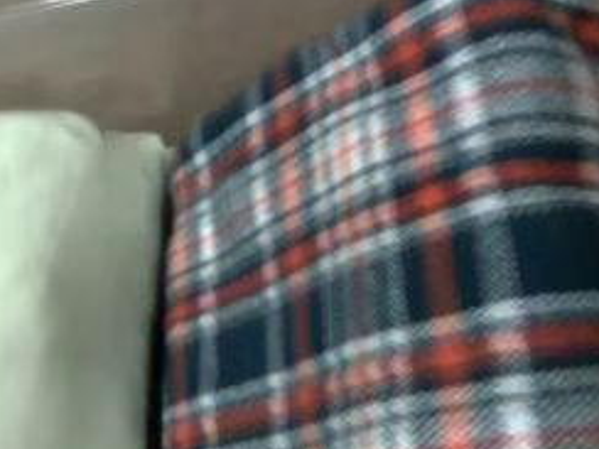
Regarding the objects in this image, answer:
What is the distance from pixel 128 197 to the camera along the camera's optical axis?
243mm

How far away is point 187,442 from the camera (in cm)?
21.4

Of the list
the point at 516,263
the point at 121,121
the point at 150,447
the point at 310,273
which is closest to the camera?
the point at 516,263

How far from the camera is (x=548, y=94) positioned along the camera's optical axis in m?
0.175

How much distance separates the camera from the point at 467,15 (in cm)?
18.5

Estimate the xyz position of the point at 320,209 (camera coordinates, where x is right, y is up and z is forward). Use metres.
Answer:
(0.005, 0.003, 0.197)

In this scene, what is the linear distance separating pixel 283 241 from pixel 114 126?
0.322 ft

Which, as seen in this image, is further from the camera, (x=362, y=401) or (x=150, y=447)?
(x=150, y=447)

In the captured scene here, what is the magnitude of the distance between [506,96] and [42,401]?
0.146m

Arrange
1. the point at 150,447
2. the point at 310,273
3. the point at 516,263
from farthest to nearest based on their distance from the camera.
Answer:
1. the point at 150,447
2. the point at 310,273
3. the point at 516,263

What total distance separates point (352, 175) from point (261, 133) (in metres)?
0.040

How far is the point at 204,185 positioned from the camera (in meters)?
0.237

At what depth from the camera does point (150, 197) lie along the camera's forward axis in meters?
0.247

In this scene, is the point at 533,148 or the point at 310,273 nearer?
the point at 533,148

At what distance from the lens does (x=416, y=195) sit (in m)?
0.178

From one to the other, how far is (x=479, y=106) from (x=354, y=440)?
0.255 ft

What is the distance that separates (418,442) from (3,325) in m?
0.126

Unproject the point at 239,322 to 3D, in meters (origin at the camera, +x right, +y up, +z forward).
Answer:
(-0.016, -0.026, 0.210)

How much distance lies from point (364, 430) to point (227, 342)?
0.057m

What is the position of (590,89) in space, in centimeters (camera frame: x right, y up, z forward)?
(6.4, 3.0, 17.9)

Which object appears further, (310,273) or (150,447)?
(150,447)

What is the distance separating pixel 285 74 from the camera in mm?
221

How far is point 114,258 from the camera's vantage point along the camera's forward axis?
23.6cm
